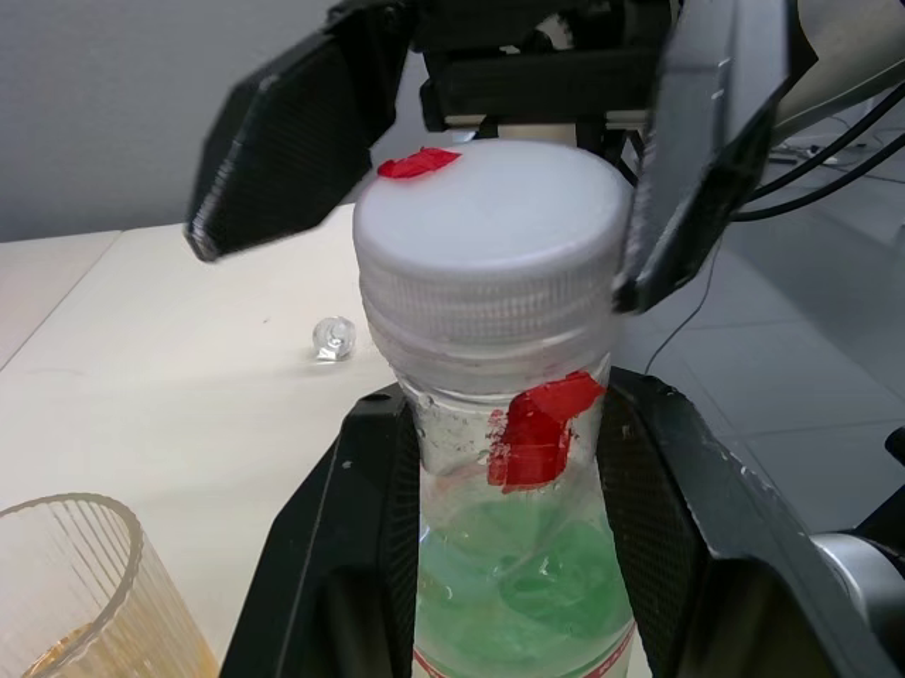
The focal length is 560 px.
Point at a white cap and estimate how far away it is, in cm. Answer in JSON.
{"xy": [488, 253], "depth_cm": 6.3}
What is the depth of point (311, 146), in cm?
9.7
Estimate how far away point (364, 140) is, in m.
0.116
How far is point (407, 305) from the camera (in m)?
0.067
